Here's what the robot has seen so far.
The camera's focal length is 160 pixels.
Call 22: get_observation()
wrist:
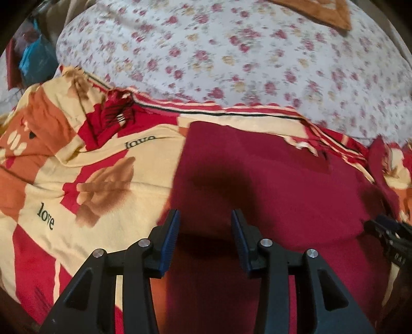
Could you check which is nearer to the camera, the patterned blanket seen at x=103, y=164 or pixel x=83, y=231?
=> Pixel x=83, y=231
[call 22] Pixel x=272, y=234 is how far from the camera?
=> 138 millimetres
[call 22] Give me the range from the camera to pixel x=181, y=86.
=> 297 millimetres
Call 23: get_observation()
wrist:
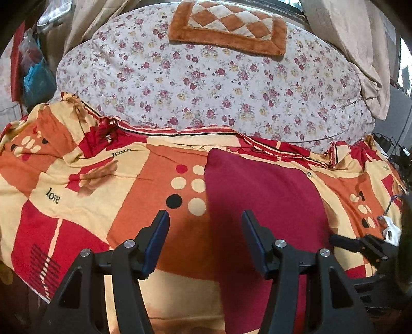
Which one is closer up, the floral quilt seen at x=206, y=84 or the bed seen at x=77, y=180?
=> The bed
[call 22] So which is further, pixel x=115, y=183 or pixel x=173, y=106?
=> Pixel x=173, y=106
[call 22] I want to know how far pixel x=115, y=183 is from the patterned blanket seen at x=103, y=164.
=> 70 millimetres
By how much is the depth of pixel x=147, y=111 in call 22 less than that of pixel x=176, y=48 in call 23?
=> 94 millimetres
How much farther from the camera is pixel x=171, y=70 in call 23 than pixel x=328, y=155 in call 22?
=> 175 millimetres
